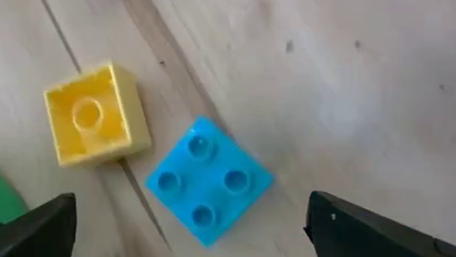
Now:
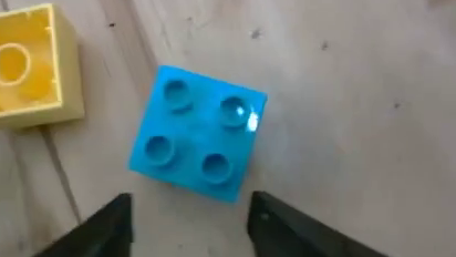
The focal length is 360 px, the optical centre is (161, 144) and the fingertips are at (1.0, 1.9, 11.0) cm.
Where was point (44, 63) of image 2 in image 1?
[113, 109]
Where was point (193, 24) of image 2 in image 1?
[231, 50]
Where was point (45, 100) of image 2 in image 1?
[119, 139]
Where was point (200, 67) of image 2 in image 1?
[244, 86]
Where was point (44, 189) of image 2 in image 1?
[130, 211]
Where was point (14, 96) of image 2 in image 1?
[95, 140]
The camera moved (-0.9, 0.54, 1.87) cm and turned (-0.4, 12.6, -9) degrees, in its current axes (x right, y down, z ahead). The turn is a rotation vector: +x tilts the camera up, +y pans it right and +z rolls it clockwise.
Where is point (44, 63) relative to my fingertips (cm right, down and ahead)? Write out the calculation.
In image 1: (113, 109)
Lens distortion: small
With the camera's turn undone = (113, 109) rotated by (0.4, -12.6, 9) degrees = (36, 91)
Parallax in y = 91 - 63 = 28 px
Pixels from centre = 91 - 144 = -53 px
Depth = (focal length * move down - pixels from centre * move ahead) / parallax = (360 * 0.54 - (-53) * 1.87) / 28 = (194.4 - (-99.11)) / 28 = 293.51 / 28 = 10.5 cm
Right of the camera = (x - centre x) * depth / focal length = (44 - 161) * 10.5 / 360 = -3.4 cm
Down from the camera = (y - centre y) * depth / focal length = (63 - 144) * 10.5 / 360 = -2.4 cm
From the fingertips = (right, down, depth) - fingertips = (-3.4, -2.4, 10.5) - (1.0, 1.9, 11.0) = (-4.4, -4.3, -0.5) cm
Between the fingers? no
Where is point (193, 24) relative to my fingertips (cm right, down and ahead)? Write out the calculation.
In image 1: (231, 50)
Lens distortion: small
With the camera's turn undone = (231, 50) rotated by (0.4, -12.6, 9) degrees = (165, 55)
Parallax in y = 55 - 24 = 31 px
Pixels from centre = 55 - 144 = -89 px
Depth = (focal length * move down - pixels from centre * move ahead) / parallax = (360 * 0.54 - (-89) * 1.87) / 31 = (194.4 - (-166.43)) / 31 = 360.83 / 31 = 11.6 cm
Right of the camera = (x - centre x) * depth / focal length = (193 - 161) * 11.6 / 360 = 1.0 cm
Down from the camera = (y - centre y) * depth / focal length = (24 - 144) * 11.6 / 360 = -3.9 cm
From the fingertips = (right, down, depth) - fingertips = (1.0, -3.9, 11.6) - (1.0, 1.9, 11.0) = (0.0, -5.8, 0.6) cm
Between the fingers? no
